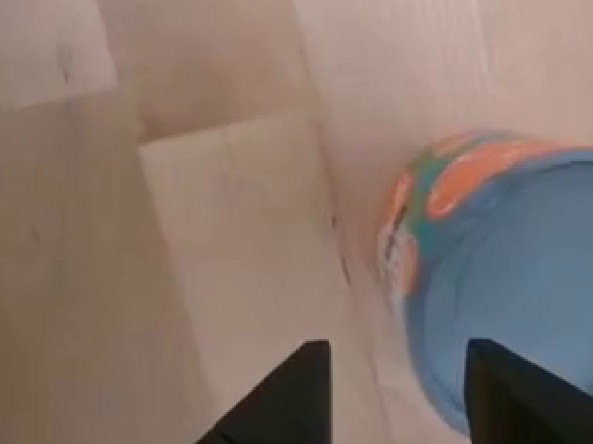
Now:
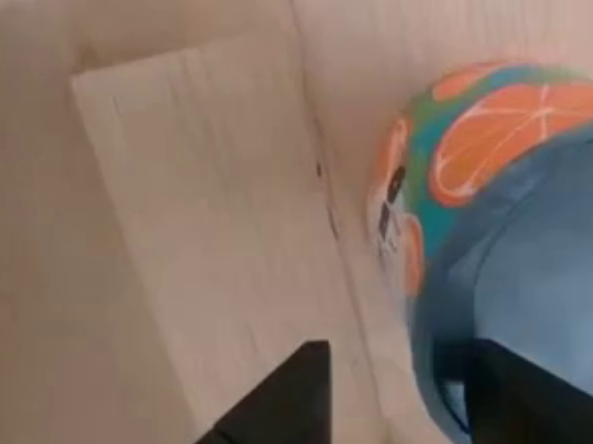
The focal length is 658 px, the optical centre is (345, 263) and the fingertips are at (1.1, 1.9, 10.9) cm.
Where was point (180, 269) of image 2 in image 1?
[219, 304]
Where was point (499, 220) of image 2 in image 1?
[474, 230]
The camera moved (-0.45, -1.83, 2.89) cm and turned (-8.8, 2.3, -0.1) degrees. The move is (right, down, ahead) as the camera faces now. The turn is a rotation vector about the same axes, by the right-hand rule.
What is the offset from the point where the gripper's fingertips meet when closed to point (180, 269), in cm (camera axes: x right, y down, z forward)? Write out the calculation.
Same point in image 1: (219, 304)
Lens distortion: small
Without the rotation = (219, 304) rotated by (8.8, -2.3, 0.1) degrees = (191, 202)
Parallax in y = 202 - 269 = -67 px
Pixels from centre = 202 - 263 = -61 px
Depth = (focal length · move down - pixels from centre · move ahead) / parallax = (658 · (-1.83) - (-61) · 2.89) / (-67) = (-1204.14 - (-176.29)) / (-67) = -1027.85 / (-67) = 15.3 cm
Right of the camera = (x - centre x) · depth / focal length = (180 - 345) · 15.3 / 658 = -3.8 cm
Down from the camera = (y - centre y) · depth / focal length = (269 - 263) · 15.3 / 658 = 0.1 cm
From the fingertips = (right, down, depth) - fingertips = (-3.8, 0.1, 15.3) - (1.1, 1.9, 10.9) = (-4.9, -1.8, 4.4) cm
Between the fingers? no
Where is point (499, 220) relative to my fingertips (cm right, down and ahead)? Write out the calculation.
Same point in image 1: (474, 230)
Lens distortion: small
Without the rotation = (474, 230) rotated by (8.8, -2.3, 0.1) degrees = (449, 128)
Parallax in y = 128 - 220 = -92 px
Pixels from centre = 128 - 263 = -135 px
Depth = (focal length · move down - pixels from centre · move ahead) / parallax = (658 · (-1.83) - (-135) · 2.89) / (-92) = (-1204.14 - (-390.15)) / (-92) = -813.99 / (-92) = 8.8 cm
Right of the camera = (x - centre x) · depth / focal length = (499 - 345) · 8.8 / 658 = 2.1 cm
Down from the camera = (y - centre y) · depth / focal length = (220 - 263) · 8.8 / 658 = -0.6 cm
From the fingertips = (right, down, depth) - fingertips = (2.1, -0.6, 8.8) - (1.1, 1.9, 10.9) = (1.0, -2.5, -2.1) cm
Between the fingers? no
